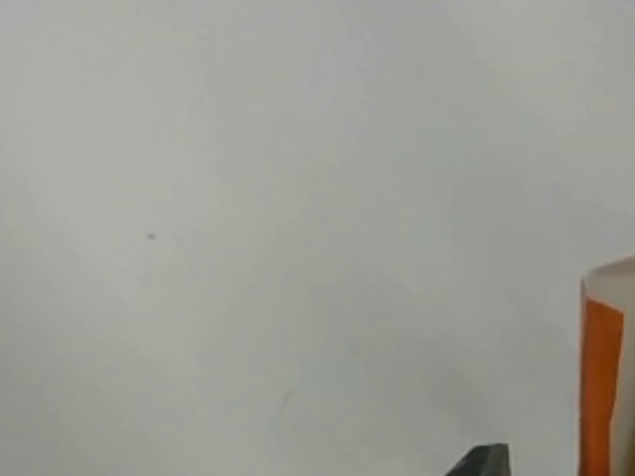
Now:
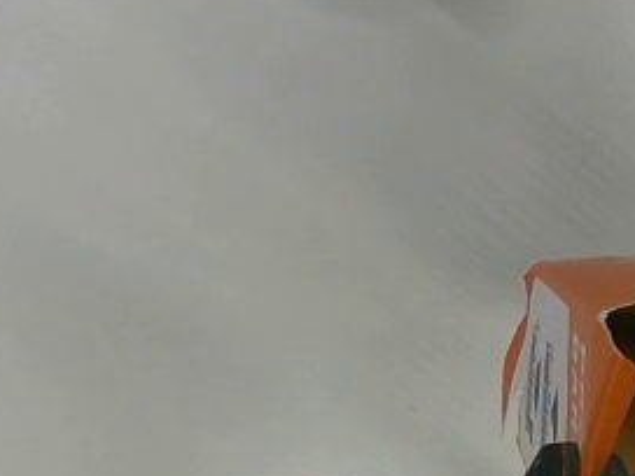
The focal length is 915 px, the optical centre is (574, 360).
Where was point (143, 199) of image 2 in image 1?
[513, 148]
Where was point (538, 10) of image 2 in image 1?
out of view
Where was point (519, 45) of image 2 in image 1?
out of view
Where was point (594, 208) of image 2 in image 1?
out of view
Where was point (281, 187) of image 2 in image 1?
[615, 170]
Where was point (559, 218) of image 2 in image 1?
out of view
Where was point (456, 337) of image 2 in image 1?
out of view
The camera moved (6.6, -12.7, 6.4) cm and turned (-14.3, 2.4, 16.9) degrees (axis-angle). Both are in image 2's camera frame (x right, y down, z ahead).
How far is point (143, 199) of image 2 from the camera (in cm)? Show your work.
Match in image 1: (513, 148)
Lens distortion: small
With the camera's turn undone = (513, 148) rotated by (14.3, -2.4, -16.9) degrees = (367, -75)
Parallax in y = -75 - 199 = -274 px
Pixels from centre = -75 - 360 = -435 px
Depth = (focal length · move down - pixels from centre · move ahead) / parallax = (915 · (-12.7) - (-435) · 6.4) / (-274) = (-11620.5 - (-2784)) / (-274) = -8836.5 / (-274) = 32.2 cm
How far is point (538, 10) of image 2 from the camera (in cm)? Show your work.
Match in image 1: out of view, so can't triangulate
Estimated depth ≈ 32.1 cm
